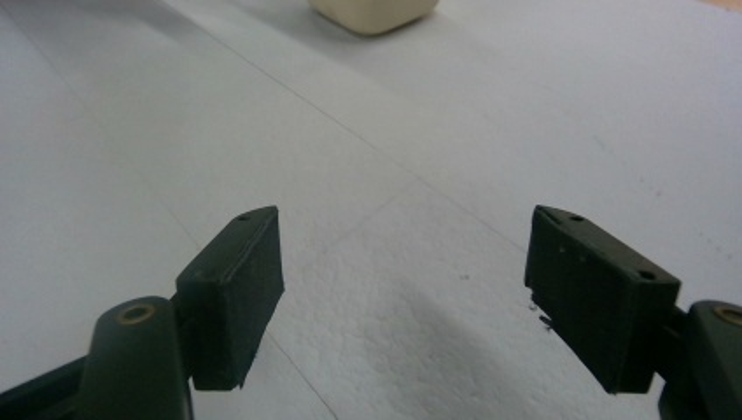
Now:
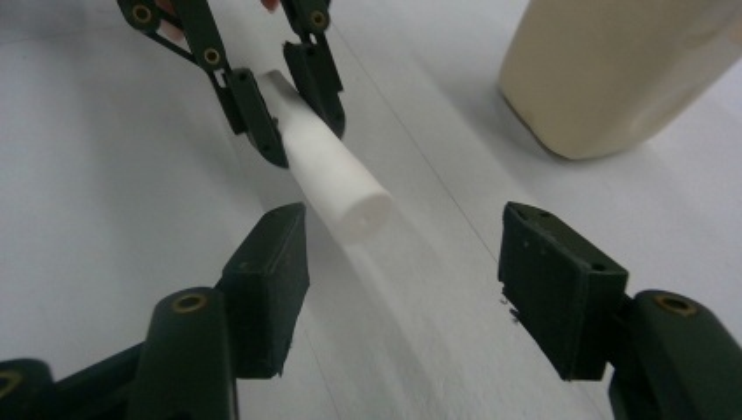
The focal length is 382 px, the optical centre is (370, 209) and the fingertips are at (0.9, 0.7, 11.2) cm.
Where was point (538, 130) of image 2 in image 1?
[344, 20]
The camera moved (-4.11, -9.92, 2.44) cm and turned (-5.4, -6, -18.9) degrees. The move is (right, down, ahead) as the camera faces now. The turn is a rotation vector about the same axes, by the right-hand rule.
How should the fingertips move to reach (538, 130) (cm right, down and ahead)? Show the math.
Match in image 1: (344, 20)
Lens distortion: small
With the camera's turn undone = (344, 20) rotated by (5.4, 6, 18.9) degrees = (456, -19)
Parallax in y = -19 - 130 = -149 px
Pixels from centre = -19 - 209 = -228 px
Depth = (focal length * move down - pixels from centre * move ahead) / parallax = (382 * (-9.92) - (-228) * 2.44) / (-149) = (-3789.44 - (-556.32)) / (-149) = -3233.12 / (-149) = 21.7 cm
Right of the camera = (x - centre x) * depth / focal length = (538 - 370) * 21.7 / 382 = 9.5 cm
Down from the camera = (y - centre y) * depth / focal length = (130 - 209) * 21.7 / 382 = -4.5 cm
Offset = (right, down, depth) - fingertips = (9.5, -4.5, 21.7) - (0.9, 0.7, 11.2) = (8.6, -5.2, 10.5) cm
Would closing now pinch that exact spot? no
